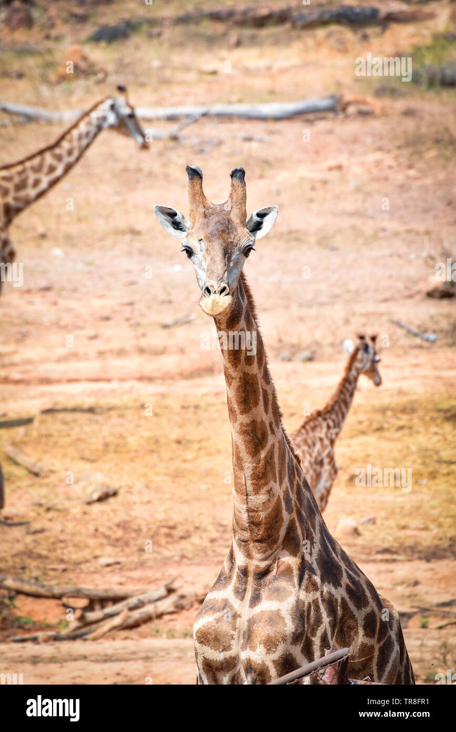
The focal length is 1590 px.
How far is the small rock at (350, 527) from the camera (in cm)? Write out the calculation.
Edges: (337, 530), (360, 531)
Real size ≈ 25.8 cm
Apparent size = √((360 − 337)² + (531 − 530)²) = 23 px
Distance from the camera = focal length × real size ÷ apparent size = 1590 × 25.8 ÷ 23 = 1783.6 cm
